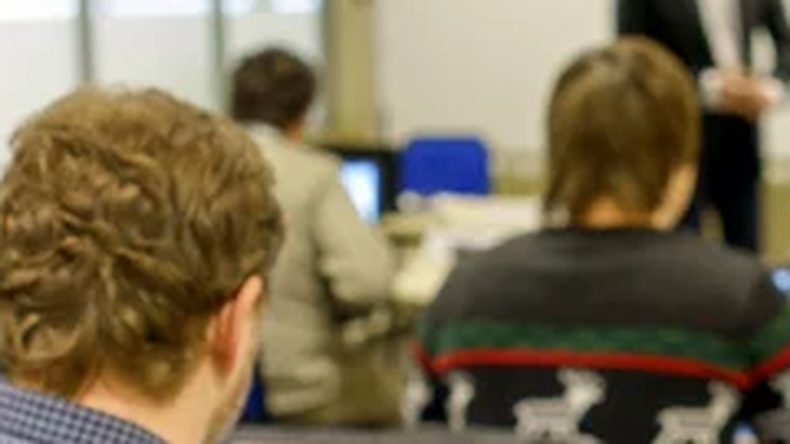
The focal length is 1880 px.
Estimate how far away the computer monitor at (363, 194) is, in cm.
558.2
